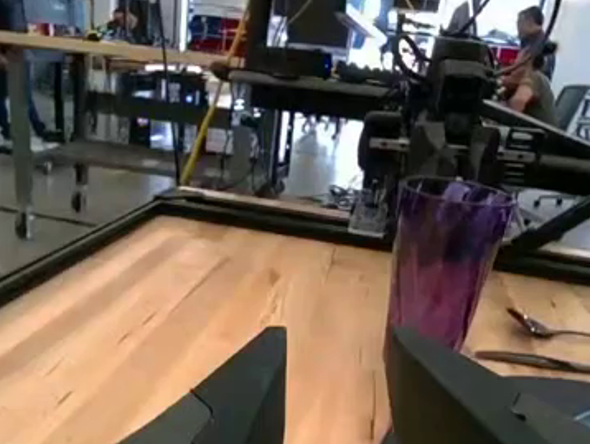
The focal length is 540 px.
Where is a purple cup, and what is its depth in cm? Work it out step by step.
Location: (454, 220)
Opposite edges: (396, 241), (487, 273)
Size in the image = sqrt((487 - 396)^2 + (273 - 241)^2) = 96 px
True size ≈ 7.3 cm
Distance = focal length * true size / size in the image = 540 * 7.3 / 96 = 41.1 cm
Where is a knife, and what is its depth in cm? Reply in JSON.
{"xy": [529, 360], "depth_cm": 50.0}
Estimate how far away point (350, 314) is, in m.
0.555
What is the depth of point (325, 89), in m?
1.019
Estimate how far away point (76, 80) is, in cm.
316.0
